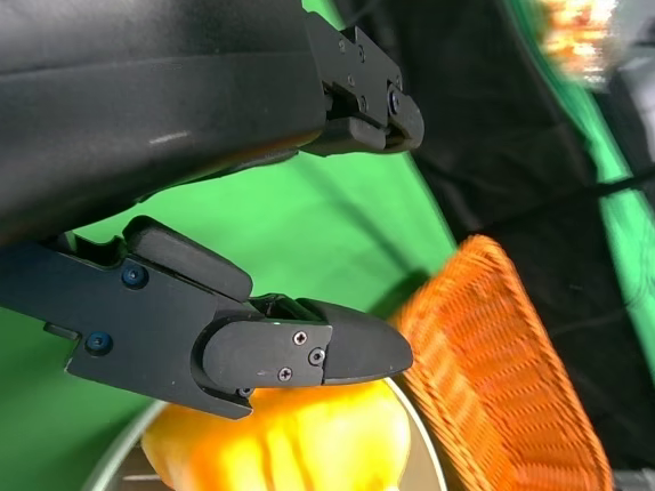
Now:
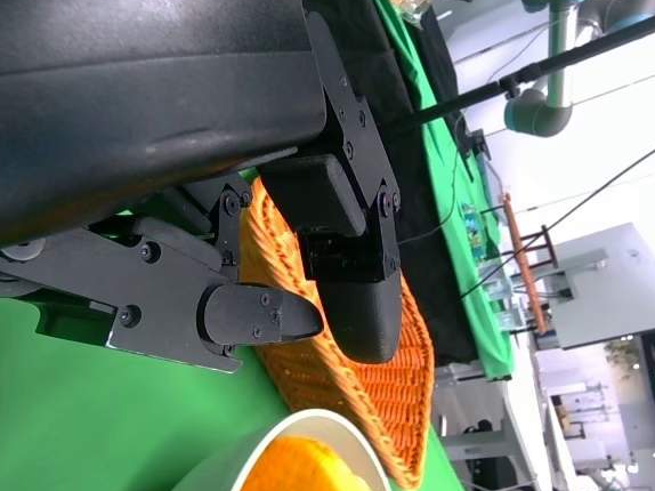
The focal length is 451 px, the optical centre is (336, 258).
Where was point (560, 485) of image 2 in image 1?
out of view
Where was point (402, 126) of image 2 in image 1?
[576, 200]
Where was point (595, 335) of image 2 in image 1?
out of view
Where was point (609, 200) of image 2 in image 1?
out of view
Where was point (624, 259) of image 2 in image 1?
out of view
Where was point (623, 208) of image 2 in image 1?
out of view
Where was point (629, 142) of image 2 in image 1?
out of view
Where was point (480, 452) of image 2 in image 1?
out of view
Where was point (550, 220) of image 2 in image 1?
out of view
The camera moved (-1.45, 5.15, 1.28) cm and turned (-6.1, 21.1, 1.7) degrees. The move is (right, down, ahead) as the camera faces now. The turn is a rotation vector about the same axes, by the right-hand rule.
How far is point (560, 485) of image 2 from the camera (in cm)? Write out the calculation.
Same point in image 1: out of view, so can't triangulate
Depth by eye ≈ 220.7 cm
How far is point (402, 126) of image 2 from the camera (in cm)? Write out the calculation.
Same point in image 1: (576, 200)
Lens distortion: small
Corrected for the turn = (576, 200) rotated by (6.1, -21.1, -1.7) degrees = (391, 155)
Parallax in y = 155 - 126 = 29 px
Pixels from centre = 155 - 258 = -103 px
Depth = (focal length × move down - pixels from centre × move ahead) / parallax = (451 × 5.15 - (-103) × 1.28) / 29 = (2322.65 - (-131.84)) / 29 = 2454.49 / 29 = 84.6 cm
